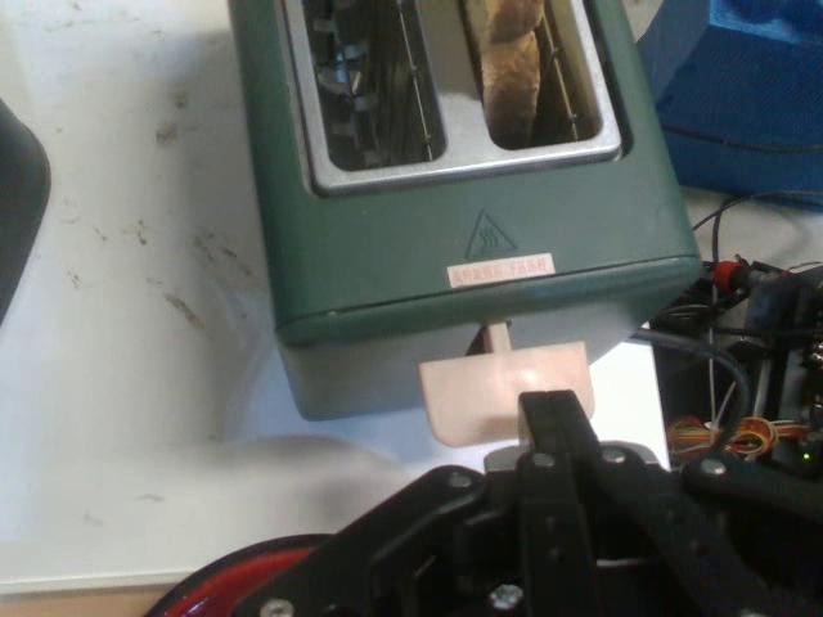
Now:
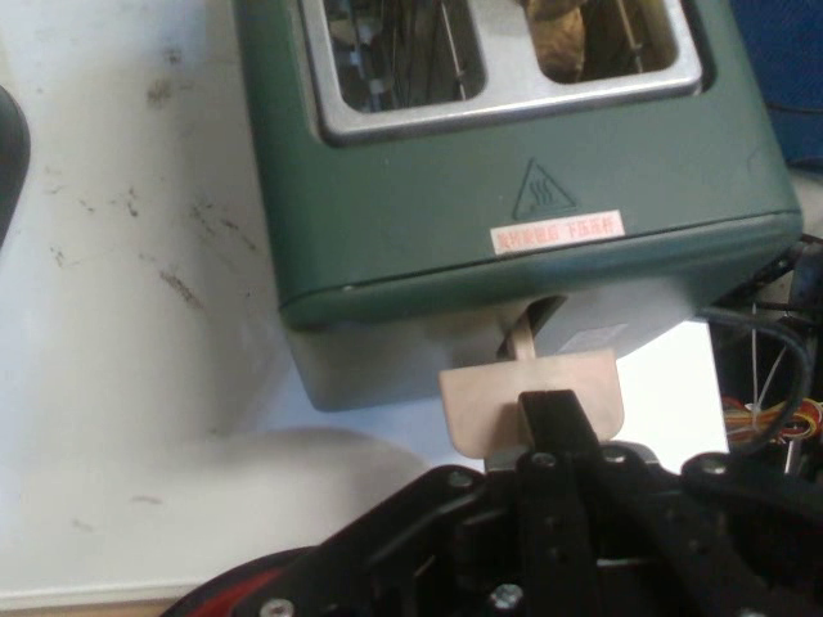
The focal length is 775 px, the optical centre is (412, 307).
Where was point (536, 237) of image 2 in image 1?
[484, 274]
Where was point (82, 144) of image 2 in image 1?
[97, 179]
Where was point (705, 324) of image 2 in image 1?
[649, 348]
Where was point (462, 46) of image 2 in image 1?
[429, 116]
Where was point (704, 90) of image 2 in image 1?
[622, 156]
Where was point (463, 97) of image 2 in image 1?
[430, 157]
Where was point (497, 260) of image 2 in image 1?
[452, 292]
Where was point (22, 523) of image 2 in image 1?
[39, 518]
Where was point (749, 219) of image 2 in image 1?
[656, 261]
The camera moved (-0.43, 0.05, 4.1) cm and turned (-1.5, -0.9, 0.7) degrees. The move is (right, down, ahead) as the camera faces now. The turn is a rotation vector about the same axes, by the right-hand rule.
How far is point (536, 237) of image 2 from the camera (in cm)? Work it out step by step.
In image 1: (484, 274)
Lens distortion: small
Without the rotation = (484, 274) rotated by (1.5, 0.9, -0.7) degrees = (496, 253)
Disparity in x = 496 - 536 = -40 px
Pixels from centre = 496 - 412 = 84 px
Depth = (focal length × move right - pixels from centre × move ahead) / disparity = (775 × (-0.43) - 84 × 4.1) / (-40) = (-333.25 - 344.4) / (-40) = -677.65 / (-40) = 16.9 cm
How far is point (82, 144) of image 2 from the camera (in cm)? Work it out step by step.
In image 1: (97, 179)
Lens distortion: small
Without the rotation = (97, 179) rotated by (1.5, 0.9, -0.7) degrees = (108, 163)
Disparity in x = 108 - 82 = 26 px
Pixels from centre = 108 - 412 = -304 px
Depth = (focal length × move right - pixels from centre × move ahead) / disparity = (775 × (-0.43) - (-304) × 4.1) / 26 = (-333.25 - (-1246.4)) / 26 = 913.15 / 26 = 35.1 cm
